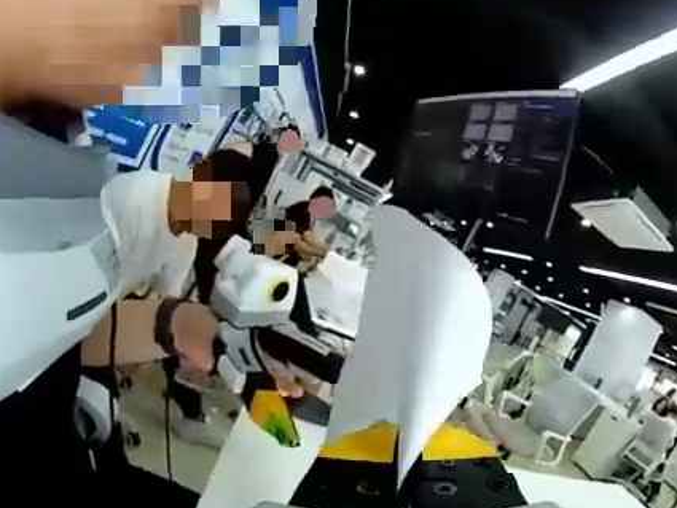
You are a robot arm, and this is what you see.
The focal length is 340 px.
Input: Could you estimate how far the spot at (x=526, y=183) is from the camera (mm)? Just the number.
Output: 651
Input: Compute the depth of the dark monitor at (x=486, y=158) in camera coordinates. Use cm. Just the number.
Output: 76.1
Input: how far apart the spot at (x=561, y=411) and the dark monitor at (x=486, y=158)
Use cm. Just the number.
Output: 218.3
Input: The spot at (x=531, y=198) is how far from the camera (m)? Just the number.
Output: 0.638
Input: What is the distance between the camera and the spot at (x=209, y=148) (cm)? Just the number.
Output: 233.7
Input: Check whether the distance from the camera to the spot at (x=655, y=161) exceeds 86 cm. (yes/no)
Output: Yes
